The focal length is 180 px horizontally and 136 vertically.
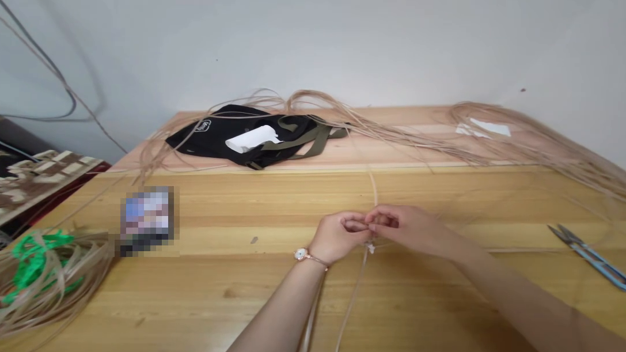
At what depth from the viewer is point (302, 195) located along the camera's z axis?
0.38 meters

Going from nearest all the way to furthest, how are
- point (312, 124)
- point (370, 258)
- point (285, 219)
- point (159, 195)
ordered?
point (370, 258) → point (285, 219) → point (159, 195) → point (312, 124)

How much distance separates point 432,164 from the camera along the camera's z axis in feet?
1.38

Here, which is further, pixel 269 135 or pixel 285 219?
pixel 269 135

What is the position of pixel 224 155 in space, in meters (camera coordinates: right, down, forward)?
(-0.230, -0.071, 0.479)

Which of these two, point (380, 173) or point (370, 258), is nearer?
point (370, 258)

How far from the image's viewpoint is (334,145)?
1.605 ft

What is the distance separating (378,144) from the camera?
479 mm

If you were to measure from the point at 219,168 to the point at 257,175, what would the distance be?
4.14 inches

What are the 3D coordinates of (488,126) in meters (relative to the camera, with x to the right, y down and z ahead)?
(0.516, -0.192, 0.507)

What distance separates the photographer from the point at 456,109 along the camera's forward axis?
1.903 ft

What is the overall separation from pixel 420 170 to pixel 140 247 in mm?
592

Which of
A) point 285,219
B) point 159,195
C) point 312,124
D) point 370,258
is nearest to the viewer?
point 370,258

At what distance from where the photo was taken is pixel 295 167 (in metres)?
0.44

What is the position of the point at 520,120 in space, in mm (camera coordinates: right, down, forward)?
(632, -223, 522)

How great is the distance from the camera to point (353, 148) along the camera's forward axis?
1.551 feet

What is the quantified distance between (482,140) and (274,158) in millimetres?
561

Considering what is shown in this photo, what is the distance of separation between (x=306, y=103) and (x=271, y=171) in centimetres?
39.6

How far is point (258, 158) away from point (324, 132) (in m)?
0.22

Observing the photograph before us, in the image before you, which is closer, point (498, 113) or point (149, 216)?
point (149, 216)

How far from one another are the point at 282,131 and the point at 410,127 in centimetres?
38.2

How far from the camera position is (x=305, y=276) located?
0.23 meters

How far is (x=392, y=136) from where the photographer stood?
1.637 feet
